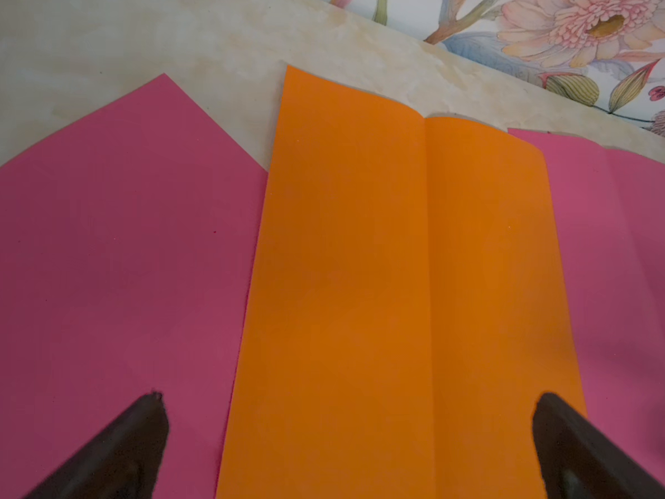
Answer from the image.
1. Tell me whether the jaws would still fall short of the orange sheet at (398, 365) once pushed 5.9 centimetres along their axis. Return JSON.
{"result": true}
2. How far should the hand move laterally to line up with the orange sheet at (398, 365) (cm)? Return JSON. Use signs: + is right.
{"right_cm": 2.5}
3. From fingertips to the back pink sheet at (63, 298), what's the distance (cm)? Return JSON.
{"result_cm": 13.6}
